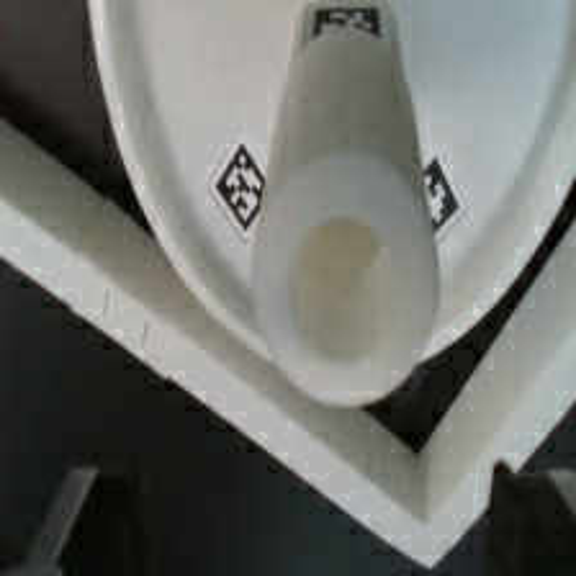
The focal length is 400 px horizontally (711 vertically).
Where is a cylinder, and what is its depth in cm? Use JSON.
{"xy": [345, 266], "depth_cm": 11.6}
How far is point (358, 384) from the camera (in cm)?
10.4
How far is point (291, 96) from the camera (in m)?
0.110
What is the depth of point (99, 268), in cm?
19.2
